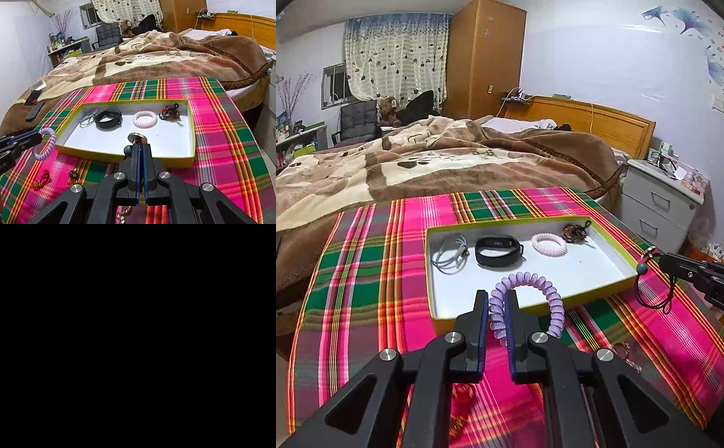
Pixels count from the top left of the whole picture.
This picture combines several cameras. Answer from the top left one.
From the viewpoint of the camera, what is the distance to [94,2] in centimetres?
191.5

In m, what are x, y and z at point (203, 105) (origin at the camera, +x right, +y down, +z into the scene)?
(0.164, -0.016, 0.317)

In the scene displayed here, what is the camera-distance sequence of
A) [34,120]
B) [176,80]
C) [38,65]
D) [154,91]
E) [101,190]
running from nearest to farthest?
[101,190] → [154,91] → [176,80] → [34,120] → [38,65]

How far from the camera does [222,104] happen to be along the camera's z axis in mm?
309

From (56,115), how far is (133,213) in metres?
0.390

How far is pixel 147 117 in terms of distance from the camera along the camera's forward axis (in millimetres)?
315

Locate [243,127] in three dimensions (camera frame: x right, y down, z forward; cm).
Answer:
(22.9, 3.2, 23.3)

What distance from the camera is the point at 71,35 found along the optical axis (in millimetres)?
2250

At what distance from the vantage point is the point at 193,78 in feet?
1.462

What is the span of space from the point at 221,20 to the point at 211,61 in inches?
42.54

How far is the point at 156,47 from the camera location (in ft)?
3.485

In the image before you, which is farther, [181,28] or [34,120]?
[181,28]

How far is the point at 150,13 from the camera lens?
214.9cm

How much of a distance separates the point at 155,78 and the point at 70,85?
0.506 metres

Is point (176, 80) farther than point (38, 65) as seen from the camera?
No

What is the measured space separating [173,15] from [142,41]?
901mm

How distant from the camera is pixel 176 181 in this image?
0.232ft
